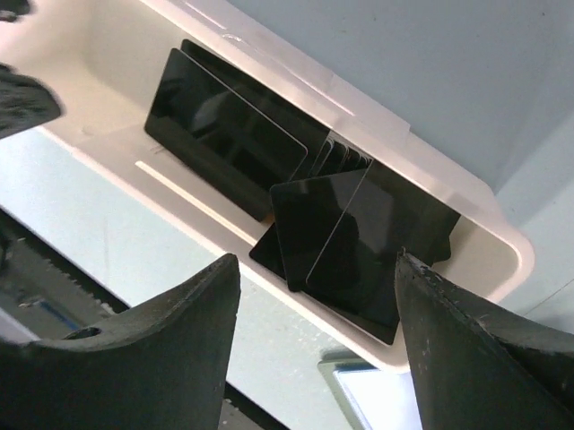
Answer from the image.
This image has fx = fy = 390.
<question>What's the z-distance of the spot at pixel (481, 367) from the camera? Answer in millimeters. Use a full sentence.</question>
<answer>The z-distance from the camera to the spot at pixel (481, 367) is 69 mm.</answer>
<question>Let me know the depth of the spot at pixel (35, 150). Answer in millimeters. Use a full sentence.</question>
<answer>The depth of the spot at pixel (35, 150) is 308 mm.</answer>
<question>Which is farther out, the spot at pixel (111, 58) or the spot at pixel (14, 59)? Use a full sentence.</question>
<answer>Measured from the camera, the farther of the spot at pixel (111, 58) and the spot at pixel (14, 59) is the spot at pixel (111, 58).</answer>
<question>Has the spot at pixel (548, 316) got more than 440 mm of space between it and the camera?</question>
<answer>no</answer>
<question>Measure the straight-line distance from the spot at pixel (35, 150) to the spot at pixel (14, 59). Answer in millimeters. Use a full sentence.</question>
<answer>A straight line from the spot at pixel (35, 150) to the spot at pixel (14, 59) would be 116 mm long.</answer>
